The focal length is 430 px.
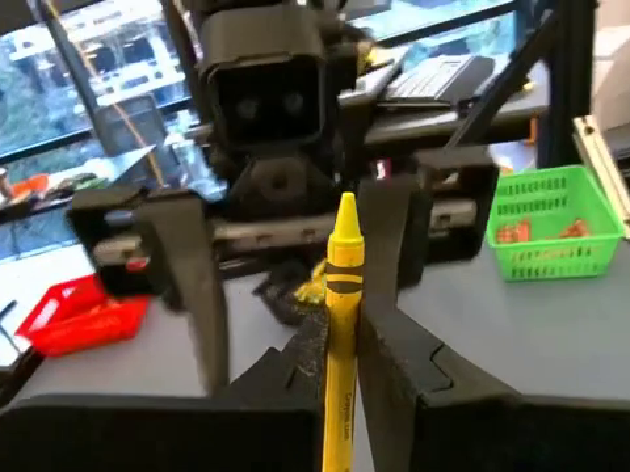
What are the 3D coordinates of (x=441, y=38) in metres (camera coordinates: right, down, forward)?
(0.938, -1.477, 3.242)

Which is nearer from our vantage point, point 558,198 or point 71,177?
point 558,198

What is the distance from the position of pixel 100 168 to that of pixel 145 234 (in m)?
2.239

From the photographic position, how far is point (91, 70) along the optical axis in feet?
9.336

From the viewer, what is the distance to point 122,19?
109.13 inches

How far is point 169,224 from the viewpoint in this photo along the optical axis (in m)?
0.161

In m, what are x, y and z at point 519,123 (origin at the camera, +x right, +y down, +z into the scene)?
(0.351, -0.194, 0.757)

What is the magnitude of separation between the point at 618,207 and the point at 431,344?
1.713 feet

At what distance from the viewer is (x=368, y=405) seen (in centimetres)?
7.3

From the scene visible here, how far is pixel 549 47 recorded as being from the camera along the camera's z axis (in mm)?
493

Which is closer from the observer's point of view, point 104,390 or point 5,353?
point 104,390

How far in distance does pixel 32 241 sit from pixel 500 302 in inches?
144.92

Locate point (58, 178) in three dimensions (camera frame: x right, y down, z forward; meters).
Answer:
(-1.251, -0.278, 1.976)

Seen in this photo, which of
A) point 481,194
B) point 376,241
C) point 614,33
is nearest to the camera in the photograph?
point 376,241

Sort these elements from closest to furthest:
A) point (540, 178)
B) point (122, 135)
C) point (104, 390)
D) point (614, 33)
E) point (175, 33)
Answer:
point (104, 390)
point (540, 178)
point (175, 33)
point (614, 33)
point (122, 135)

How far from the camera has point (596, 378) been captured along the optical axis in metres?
0.339

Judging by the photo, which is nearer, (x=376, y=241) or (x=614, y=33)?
(x=376, y=241)

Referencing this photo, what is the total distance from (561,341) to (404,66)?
97.1 centimetres

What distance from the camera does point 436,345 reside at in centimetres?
7.5

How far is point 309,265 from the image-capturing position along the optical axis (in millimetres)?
207

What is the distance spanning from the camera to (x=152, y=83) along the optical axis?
295.4 centimetres

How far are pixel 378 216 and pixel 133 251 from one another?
10.5 cm
